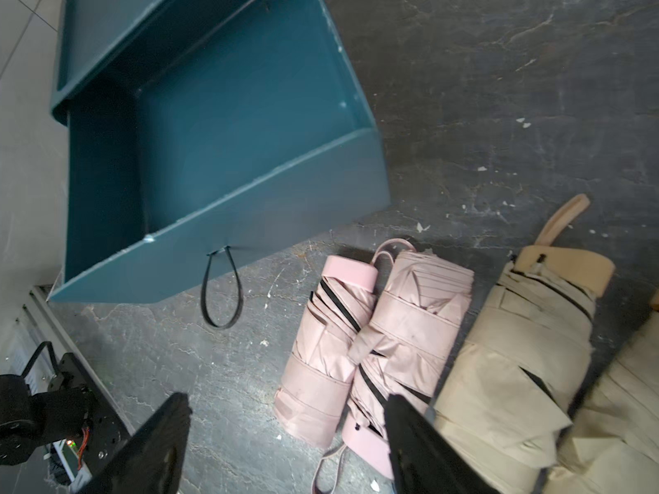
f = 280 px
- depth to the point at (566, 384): 202 millimeters
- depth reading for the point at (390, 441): 98 millimeters
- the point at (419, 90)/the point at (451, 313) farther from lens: the point at (419, 90)
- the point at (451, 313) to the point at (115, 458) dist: 233 millimeters
